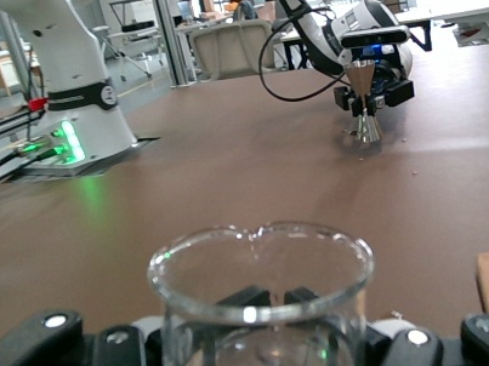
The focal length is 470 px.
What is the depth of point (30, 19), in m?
0.772
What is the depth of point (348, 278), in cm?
13.1
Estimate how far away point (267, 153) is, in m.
0.789
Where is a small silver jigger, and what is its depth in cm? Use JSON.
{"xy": [358, 72], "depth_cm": 68.5}
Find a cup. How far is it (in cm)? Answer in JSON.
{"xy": [265, 327], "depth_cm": 10.7}
